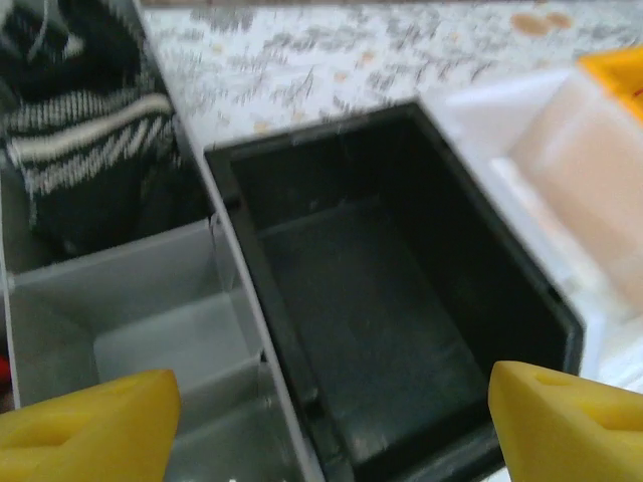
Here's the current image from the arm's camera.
My fingers vs the grey organizer at column 131, row 321: how far apart, left to right (cm)?
Estimate: 10.5 cm left.
what's the forward distance to the black bin at column 393, row 301 from the fingertips along the tool axis
Answer in cm.
Looks like 12.8 cm.
How far does the hand have to reach forward to get level with the grey organizer at column 131, row 321 (cm)?
I'd say 9.8 cm.
How far must the arm move sideways so the gripper is aligned with the black bin at column 393, row 301 (cm)?
From here, 3.9 cm right.
